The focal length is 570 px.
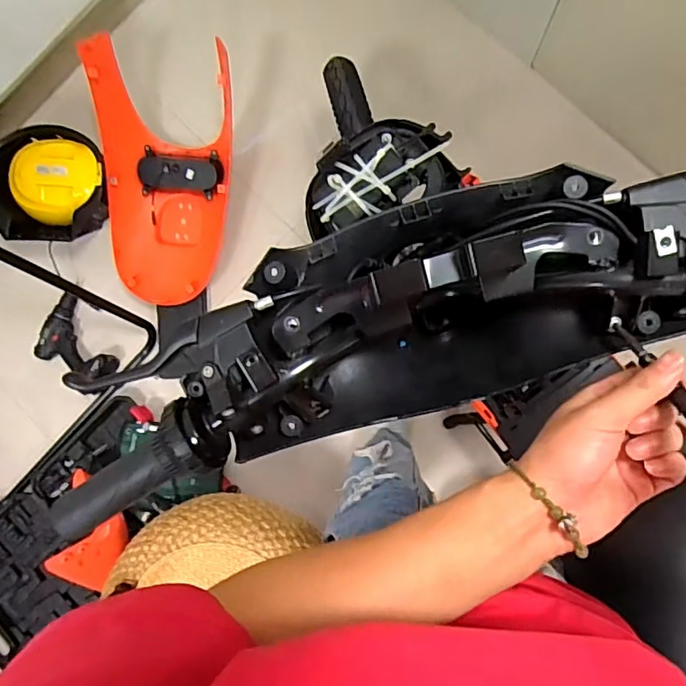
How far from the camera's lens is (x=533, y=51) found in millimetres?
1332

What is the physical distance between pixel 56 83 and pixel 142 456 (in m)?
1.308

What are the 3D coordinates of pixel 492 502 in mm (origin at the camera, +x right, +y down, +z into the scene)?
(88, 94, 333)

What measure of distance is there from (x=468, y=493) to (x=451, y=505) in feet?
0.040

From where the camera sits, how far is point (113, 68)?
1194 millimetres

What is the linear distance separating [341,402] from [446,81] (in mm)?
1179

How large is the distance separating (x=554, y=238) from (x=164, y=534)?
36.05 inches

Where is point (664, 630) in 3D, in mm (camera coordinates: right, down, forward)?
(323, 288, 567)

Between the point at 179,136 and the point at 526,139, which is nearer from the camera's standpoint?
the point at 526,139

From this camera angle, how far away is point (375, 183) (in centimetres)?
63.7

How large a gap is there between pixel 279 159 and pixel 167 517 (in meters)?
0.906

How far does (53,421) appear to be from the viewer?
61.55 inches

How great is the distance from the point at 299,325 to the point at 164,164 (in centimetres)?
105.8

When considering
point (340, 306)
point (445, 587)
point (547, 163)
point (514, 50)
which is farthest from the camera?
point (514, 50)

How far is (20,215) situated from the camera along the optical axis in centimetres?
125.1

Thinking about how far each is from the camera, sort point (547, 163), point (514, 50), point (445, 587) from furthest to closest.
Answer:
point (514, 50) → point (547, 163) → point (445, 587)

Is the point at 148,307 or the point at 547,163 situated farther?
the point at 148,307

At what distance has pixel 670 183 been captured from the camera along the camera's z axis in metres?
0.370

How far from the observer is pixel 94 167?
1264 mm

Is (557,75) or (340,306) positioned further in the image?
(557,75)

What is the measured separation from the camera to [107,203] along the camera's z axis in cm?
129.0

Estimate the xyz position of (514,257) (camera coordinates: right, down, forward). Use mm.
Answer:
(104, -52, 343)

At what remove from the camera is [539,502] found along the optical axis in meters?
0.328
